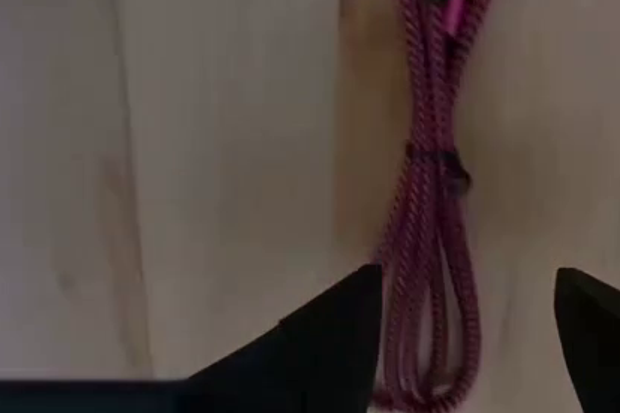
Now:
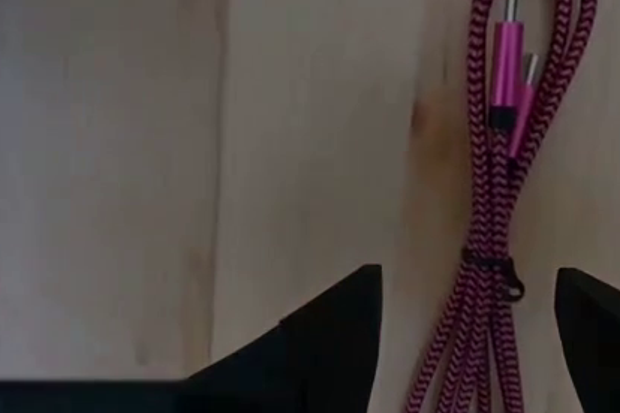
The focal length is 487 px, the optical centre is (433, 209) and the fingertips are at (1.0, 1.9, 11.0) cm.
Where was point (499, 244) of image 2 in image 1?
[443, 133]
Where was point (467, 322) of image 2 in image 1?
[414, 221]
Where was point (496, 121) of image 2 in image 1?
out of view
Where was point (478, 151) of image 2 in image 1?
[412, 27]
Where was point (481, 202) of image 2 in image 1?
[419, 86]
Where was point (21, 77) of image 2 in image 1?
out of view
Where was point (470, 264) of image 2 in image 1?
[414, 158]
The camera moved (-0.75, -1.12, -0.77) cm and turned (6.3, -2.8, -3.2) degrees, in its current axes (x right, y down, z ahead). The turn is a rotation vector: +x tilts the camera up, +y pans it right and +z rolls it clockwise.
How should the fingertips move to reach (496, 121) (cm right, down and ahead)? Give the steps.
Match in image 1: out of view, so can't triangulate
Estimated depth: about 12.3 cm
Right of the camera = (x - centre x) * depth / focal length = (496 - 433) * 12.3 / 487 = 1.6 cm
Down from the camera = (y - centre y) * depth / focal length = (121 - 209) * 12.3 / 487 = -2.2 cm
From the fingertips = (right, down, depth) - fingertips = (1.6, -2.2, 12.3) - (1.0, 1.9, 11.0) = (0.6, -4.1, 1.3) cm
Between the fingers? no
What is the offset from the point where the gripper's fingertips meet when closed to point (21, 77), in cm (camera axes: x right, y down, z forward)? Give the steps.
Match in image 1: out of view, so can't triangulate
Estimated depth: about 11.8 cm
Right of the camera: about -10.1 cm
Down from the camera: about -3.3 cm
From the fingertips = (right, down, depth) - fingertips = (-10.1, -3.3, 11.8) - (1.0, 1.9, 11.0) = (-11.1, -5.2, 0.8) cm
Between the fingers? no
